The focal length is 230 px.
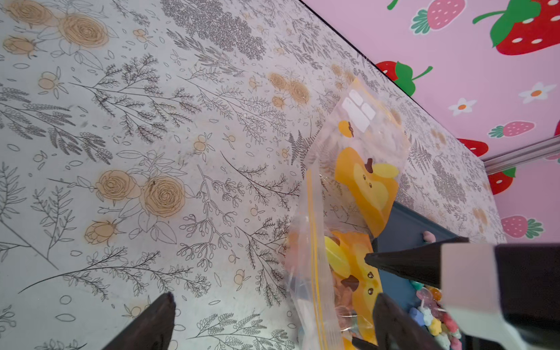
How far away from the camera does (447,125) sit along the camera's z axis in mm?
719

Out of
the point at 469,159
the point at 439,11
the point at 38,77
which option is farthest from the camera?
the point at 469,159

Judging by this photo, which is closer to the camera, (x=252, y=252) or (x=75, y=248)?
(x=75, y=248)

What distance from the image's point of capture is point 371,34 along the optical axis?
0.55 metres

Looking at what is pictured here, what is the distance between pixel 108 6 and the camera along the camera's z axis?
9.78 inches

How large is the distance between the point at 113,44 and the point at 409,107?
0.61m

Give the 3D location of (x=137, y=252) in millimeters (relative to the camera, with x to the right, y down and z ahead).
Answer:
(-122, 62, 192)

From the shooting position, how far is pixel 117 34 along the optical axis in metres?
0.24

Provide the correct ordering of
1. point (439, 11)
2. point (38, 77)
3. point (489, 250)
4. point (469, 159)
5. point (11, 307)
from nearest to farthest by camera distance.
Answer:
1. point (489, 250)
2. point (11, 307)
3. point (38, 77)
4. point (439, 11)
5. point (469, 159)

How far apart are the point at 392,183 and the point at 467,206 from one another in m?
0.35

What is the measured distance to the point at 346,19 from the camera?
52.6cm

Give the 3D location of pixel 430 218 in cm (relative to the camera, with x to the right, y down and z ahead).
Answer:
(30.0, 8.2, 45.6)

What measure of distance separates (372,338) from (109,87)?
35.7 centimetres

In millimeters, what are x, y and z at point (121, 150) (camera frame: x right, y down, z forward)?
(-149, -22, 210)

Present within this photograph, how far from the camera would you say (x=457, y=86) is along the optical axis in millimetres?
620

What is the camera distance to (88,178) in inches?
7.49

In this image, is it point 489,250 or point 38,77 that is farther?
point 38,77

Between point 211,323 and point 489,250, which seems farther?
point 211,323

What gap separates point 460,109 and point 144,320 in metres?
0.86

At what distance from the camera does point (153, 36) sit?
26.6 cm

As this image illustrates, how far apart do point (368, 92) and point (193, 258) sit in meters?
0.45

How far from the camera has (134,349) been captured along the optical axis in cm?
6.7

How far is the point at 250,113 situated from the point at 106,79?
0.16 m
